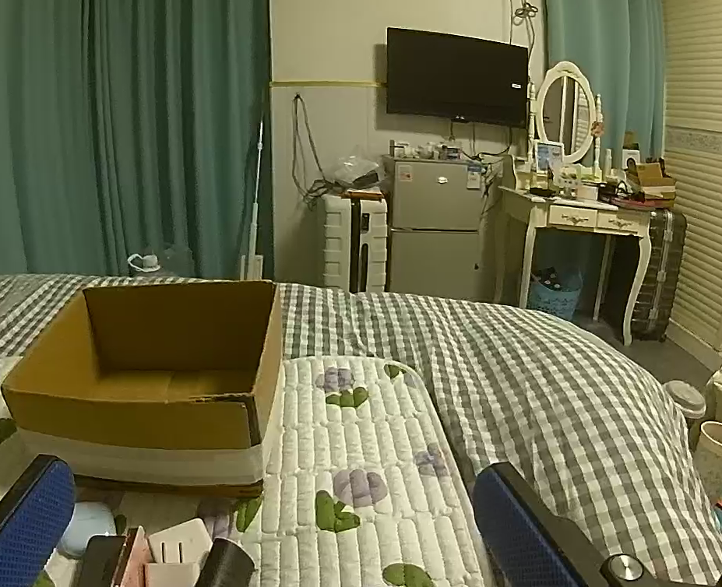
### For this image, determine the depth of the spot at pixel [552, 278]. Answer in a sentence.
In camera coordinates, the spot at pixel [552, 278] has a depth of 2.28 m.

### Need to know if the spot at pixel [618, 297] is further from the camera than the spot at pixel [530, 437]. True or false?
True

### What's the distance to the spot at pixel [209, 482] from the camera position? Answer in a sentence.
The spot at pixel [209, 482] appears at a camera distance of 0.35 m.

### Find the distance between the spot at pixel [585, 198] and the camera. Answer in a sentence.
From where the picture was taken, the spot at pixel [585, 198] is about 2.12 m away.

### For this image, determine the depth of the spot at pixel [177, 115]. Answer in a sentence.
The range from the camera to the spot at pixel [177, 115] is 2.20 m.

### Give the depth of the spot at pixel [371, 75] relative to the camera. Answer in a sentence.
The depth of the spot at pixel [371, 75] is 2.20 m.

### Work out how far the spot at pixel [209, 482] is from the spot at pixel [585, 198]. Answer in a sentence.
The estimated distance from the spot at pixel [585, 198] to the spot at pixel [209, 482] is 2.24 m.

